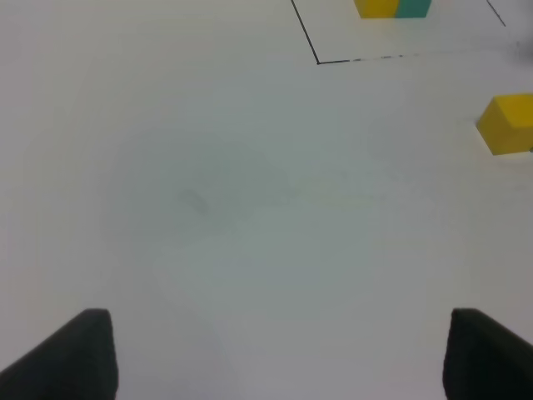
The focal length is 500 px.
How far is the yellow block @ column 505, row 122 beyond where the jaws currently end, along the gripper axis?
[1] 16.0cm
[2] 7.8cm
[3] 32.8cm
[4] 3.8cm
3
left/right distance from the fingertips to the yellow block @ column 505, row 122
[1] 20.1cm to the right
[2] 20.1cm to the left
1
